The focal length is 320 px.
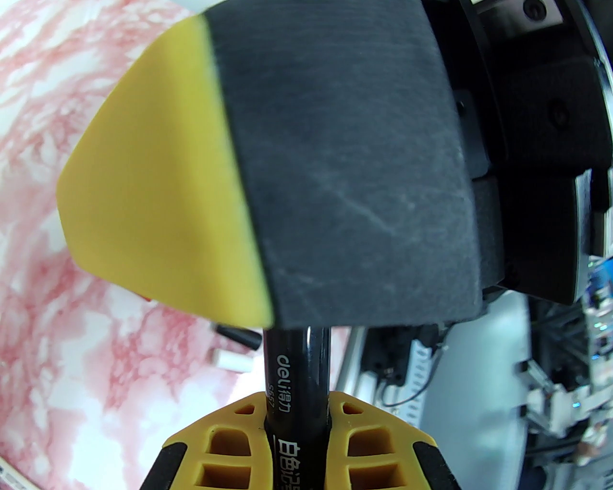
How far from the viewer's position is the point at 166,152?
3.1cm

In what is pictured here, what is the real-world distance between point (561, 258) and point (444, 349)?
1.401 feet

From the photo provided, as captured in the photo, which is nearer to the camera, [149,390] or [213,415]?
[213,415]

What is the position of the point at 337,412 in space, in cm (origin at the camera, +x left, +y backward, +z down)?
(-0.9, -7.7, 4.4)

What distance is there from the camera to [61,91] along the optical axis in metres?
0.230

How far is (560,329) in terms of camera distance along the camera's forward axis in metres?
2.305

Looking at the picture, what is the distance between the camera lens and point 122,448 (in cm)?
16.3

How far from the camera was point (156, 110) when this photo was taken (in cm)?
3.0

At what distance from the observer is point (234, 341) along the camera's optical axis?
0.831 ft

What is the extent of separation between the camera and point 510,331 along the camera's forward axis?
23.55 inches

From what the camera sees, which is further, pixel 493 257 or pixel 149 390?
pixel 149 390

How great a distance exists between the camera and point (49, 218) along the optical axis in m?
0.193

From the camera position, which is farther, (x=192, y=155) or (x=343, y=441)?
(x=343, y=441)

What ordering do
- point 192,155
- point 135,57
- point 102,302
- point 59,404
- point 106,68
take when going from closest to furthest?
point 192,155
point 59,404
point 102,302
point 106,68
point 135,57

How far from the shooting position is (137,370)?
19.7 cm

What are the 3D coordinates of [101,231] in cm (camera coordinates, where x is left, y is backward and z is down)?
(3.0, -4.0, -0.2)

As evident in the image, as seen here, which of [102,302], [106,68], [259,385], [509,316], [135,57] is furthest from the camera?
[509,316]

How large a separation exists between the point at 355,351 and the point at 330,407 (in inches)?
10.12

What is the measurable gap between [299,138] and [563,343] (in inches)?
140.27

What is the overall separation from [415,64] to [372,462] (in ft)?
0.244

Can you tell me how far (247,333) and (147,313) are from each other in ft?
0.266

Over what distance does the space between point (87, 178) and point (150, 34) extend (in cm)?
44.7

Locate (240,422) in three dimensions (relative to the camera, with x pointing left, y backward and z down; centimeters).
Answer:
(1.6, -7.2, 4.5)
